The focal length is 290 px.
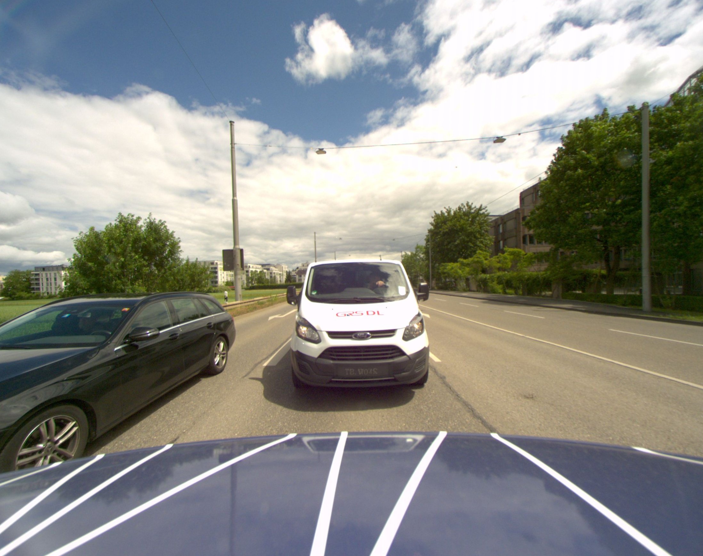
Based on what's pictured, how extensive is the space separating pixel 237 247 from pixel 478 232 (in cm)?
4133

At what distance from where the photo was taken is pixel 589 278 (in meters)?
23.8

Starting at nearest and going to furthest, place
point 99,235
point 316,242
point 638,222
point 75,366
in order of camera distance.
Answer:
point 75,366, point 99,235, point 638,222, point 316,242

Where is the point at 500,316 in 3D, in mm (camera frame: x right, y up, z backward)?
(6940, -1796, -13675)

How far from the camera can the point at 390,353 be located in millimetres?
3426

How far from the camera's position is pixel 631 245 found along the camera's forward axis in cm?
1833

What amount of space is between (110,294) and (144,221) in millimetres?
2217

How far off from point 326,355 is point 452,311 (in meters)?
13.8

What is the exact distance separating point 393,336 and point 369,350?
0.36 metres

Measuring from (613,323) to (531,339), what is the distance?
5715mm

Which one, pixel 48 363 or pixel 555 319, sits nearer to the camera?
pixel 48 363

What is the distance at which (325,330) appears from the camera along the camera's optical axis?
3.62 metres

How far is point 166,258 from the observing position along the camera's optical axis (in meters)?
9.16

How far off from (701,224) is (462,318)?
32.6 ft

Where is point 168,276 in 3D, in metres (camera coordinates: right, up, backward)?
(-5.71, 0.04, -9.01)

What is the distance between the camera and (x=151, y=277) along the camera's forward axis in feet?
30.2

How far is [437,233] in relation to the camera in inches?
2085

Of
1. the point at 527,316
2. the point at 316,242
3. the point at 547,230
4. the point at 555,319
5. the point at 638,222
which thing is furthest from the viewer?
the point at 316,242

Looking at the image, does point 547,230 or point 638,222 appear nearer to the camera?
point 638,222

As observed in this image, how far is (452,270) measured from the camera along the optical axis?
137 feet

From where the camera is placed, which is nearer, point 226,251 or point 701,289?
point 226,251

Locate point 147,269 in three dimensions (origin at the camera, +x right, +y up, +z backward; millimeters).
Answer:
(-6201, 241, -8774)

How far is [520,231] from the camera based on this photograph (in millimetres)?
48125
